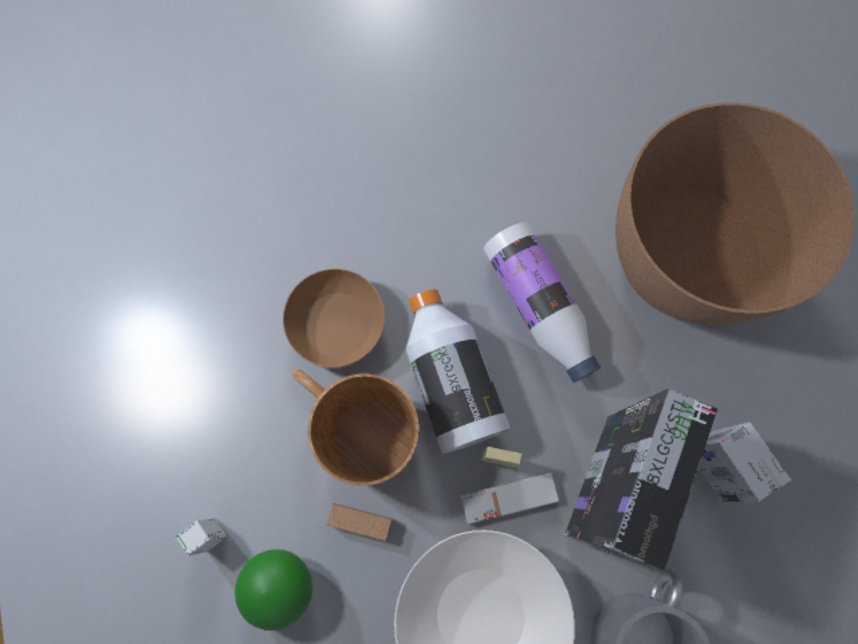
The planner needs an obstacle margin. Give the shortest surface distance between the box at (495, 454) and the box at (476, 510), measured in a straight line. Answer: About 13 millimeters.
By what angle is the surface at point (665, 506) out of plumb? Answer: About 90°.
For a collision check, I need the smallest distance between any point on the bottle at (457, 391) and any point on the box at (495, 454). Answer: About 9 millimeters.
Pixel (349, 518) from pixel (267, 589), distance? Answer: About 95 millimeters.
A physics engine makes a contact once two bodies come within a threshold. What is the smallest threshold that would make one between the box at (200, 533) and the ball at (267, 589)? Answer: About 35 millimeters.
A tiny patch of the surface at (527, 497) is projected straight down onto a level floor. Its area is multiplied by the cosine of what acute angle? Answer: About 0°.
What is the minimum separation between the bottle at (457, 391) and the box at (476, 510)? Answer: About 40 millimeters.
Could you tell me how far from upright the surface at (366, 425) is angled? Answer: About 90°.
